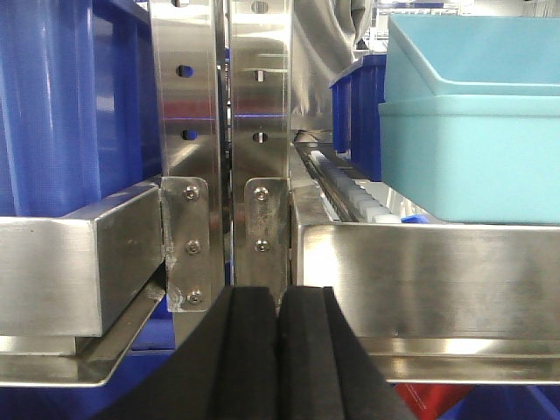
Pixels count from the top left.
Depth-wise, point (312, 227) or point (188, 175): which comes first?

point (312, 227)

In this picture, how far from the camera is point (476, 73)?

53.3 cm

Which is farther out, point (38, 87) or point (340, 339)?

point (38, 87)

